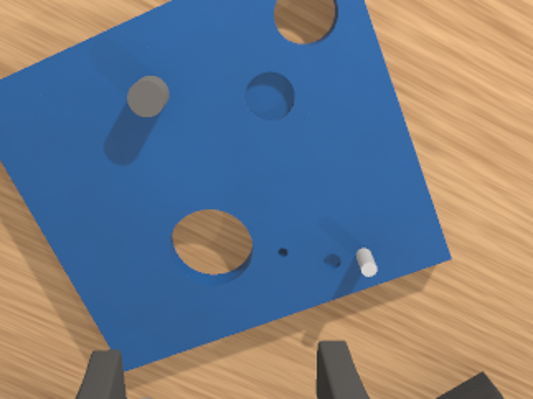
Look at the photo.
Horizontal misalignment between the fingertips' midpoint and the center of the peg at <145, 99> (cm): 6.1
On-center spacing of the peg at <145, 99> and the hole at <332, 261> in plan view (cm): 13.4
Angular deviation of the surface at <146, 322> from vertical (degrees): 90
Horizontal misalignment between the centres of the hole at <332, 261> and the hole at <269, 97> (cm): 9.8
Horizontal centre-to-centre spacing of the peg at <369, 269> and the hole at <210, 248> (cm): 8.4
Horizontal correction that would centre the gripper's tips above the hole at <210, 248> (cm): 4.9
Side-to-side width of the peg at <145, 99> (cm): 1.8
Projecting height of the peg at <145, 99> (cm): 1.5
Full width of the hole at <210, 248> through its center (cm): 4.7
